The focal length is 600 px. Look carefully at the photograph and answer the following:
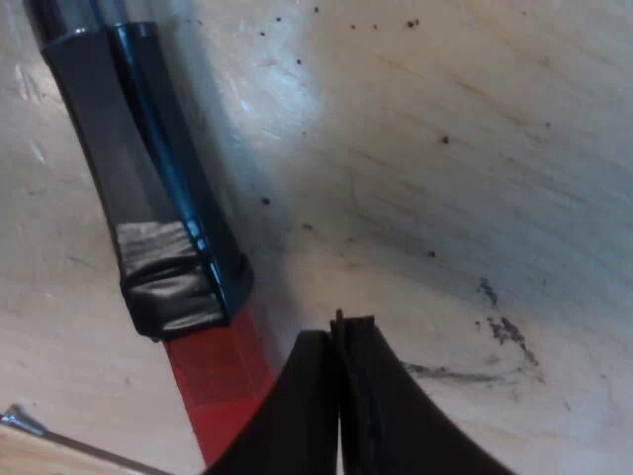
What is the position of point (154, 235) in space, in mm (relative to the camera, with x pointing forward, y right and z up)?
(141, -40, 3)

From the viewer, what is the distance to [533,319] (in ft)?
0.554

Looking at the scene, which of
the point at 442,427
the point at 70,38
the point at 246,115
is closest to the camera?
the point at 442,427

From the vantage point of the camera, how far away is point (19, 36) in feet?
0.505

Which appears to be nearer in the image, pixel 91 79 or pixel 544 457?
pixel 91 79

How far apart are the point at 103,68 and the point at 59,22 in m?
0.013

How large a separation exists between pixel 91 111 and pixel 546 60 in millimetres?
106

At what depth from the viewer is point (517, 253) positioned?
16.3 centimetres

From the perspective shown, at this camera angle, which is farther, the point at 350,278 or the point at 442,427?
the point at 350,278

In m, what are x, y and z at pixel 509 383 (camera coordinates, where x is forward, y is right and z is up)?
(0.176, 0.053, -0.039)

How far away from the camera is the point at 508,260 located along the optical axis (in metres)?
0.163

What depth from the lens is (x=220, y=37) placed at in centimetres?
15.0

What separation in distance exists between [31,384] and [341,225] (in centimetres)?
11.2

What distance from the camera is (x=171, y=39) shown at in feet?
0.496

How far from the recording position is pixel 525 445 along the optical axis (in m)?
0.183

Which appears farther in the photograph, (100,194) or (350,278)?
(350,278)

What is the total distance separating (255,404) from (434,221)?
67 mm

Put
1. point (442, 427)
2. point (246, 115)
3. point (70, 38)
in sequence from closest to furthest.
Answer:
point (442, 427) → point (70, 38) → point (246, 115)

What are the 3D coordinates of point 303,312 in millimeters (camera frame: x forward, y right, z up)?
(175, -6, -19)

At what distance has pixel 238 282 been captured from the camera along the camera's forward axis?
0.498ft

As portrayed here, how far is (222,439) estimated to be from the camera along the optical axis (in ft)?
0.517

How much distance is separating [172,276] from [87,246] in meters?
0.045

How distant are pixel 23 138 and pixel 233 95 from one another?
0.059 meters
